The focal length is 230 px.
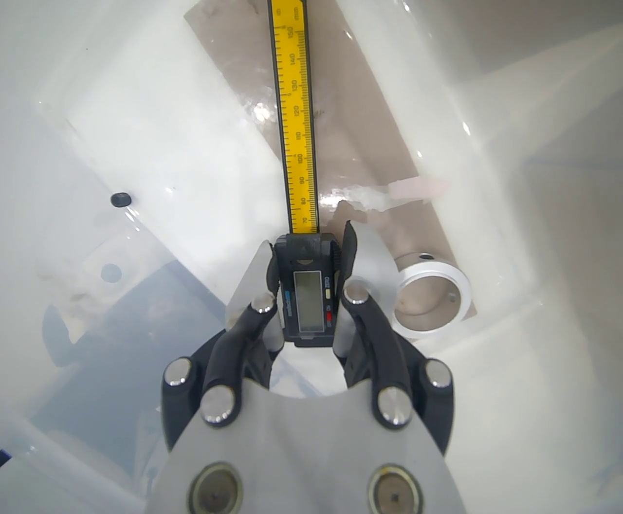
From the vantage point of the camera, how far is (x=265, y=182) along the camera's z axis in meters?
0.118

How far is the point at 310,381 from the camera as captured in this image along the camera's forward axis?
0.545 ft

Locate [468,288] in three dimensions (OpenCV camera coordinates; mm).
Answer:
(84, 22, 122)

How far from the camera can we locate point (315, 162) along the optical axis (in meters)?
0.107

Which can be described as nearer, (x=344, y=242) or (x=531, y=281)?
(x=344, y=242)

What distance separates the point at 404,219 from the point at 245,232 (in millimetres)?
86

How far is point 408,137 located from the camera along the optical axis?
109 mm

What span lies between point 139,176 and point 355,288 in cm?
12.3

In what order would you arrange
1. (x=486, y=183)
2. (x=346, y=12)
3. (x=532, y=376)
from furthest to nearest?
1. (x=532, y=376)
2. (x=486, y=183)
3. (x=346, y=12)

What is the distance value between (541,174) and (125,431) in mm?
368

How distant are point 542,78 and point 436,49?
0.179 feet

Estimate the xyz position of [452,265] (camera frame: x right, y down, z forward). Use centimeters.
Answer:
(7.1, 0.9, 11.5)

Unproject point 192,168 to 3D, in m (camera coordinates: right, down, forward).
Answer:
(-0.060, -0.040, 0.117)

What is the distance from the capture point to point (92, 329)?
156 millimetres

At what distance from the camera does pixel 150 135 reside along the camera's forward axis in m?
0.111

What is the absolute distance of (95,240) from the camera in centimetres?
13.2

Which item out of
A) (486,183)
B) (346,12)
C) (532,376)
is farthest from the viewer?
(532,376)

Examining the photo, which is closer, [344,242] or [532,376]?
[344,242]

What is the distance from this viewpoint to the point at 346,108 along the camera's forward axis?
10.5cm

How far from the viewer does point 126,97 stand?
0.346 feet

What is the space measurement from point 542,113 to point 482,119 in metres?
0.031

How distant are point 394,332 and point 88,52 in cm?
18.1
